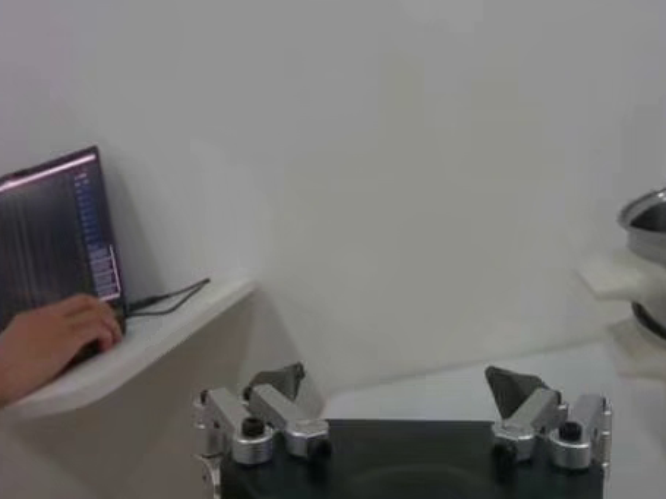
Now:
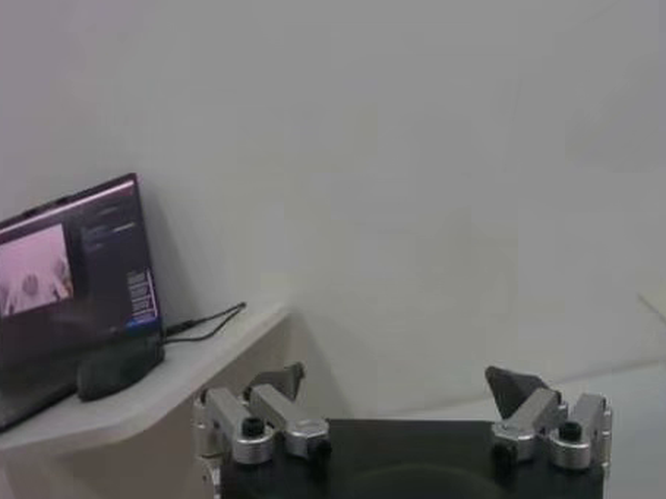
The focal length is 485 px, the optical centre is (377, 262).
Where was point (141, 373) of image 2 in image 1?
[103, 345]
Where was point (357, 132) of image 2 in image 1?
[322, 110]
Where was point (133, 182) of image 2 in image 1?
[95, 156]
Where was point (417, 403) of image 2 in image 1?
[378, 376]
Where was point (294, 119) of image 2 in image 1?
[259, 95]
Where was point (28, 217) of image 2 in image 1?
out of view
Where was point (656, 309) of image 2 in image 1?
[588, 281]
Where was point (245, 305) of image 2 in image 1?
[209, 280]
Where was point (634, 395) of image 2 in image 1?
[580, 367]
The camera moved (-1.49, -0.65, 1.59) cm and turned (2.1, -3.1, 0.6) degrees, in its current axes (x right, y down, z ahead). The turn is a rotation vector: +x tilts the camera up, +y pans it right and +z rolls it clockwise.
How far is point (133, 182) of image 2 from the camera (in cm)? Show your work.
Match in image 1: (95, 156)
Lens distortion: small
Without the rotation = (95, 156) rotated by (-2.1, 3.1, -0.6) degrees = (130, 180)
Parallax in x = 130 - 133 = -3 px, too small to triangulate
Depth by eye ~ 70.8 cm
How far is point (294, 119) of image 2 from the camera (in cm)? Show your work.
Match in image 1: (259, 95)
Lens distortion: small
Without the rotation = (259, 95) rotated by (-2.1, 3.1, -0.6) degrees = (286, 118)
Parallax in x = 286 - 294 = -8 px, too small to triangulate
Depth by eye ~ 66.1 cm
